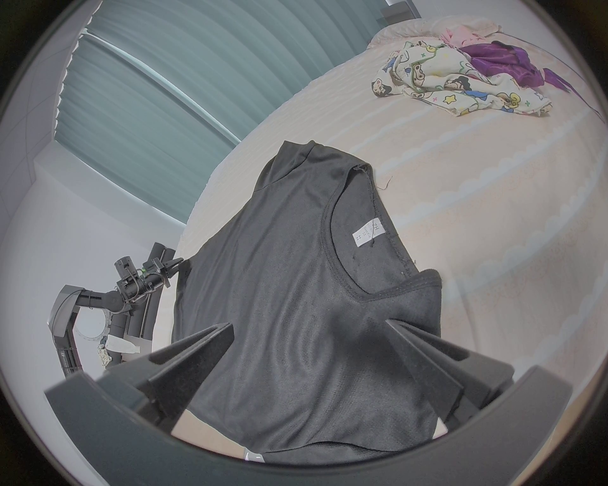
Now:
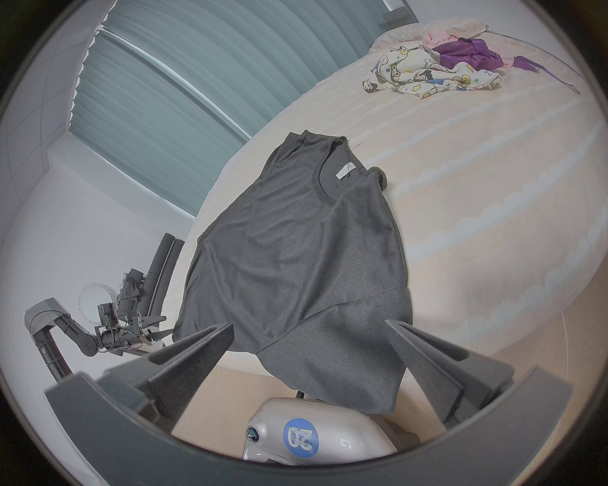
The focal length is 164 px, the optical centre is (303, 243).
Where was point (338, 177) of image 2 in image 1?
[356, 240]
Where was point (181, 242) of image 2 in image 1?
[172, 252]
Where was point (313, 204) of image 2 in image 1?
[317, 281]
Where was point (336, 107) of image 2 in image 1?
[338, 113]
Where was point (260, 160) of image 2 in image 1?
[247, 177]
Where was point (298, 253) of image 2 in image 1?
[299, 359]
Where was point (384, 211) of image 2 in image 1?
hidden
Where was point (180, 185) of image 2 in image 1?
[169, 192]
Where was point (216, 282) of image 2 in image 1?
hidden
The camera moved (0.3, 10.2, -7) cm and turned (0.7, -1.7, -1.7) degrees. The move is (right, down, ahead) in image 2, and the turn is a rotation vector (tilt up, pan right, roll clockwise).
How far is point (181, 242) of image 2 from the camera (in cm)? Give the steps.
Same point in image 1: (172, 252)
Lens distortion: too large to triangulate
Depth by eye ≈ 200.7 cm
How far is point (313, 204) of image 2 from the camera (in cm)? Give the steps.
Same point in image 1: (317, 281)
Lens distortion: small
With the camera's turn undone = (317, 281) rotated by (-0.7, 1.7, 1.7) degrees = (321, 284)
Disparity in y = 284 - 204 = 80 px
Pixels from centre = 284 - 243 = 41 px
Depth = (focal length * move down - pixels from centre * move ahead) / disparity = (164 * 10.2 - 41 * (-7)) / 80 = (1672.8 - (-287)) / 80 = 1959.8 / 80 = 24.5 cm
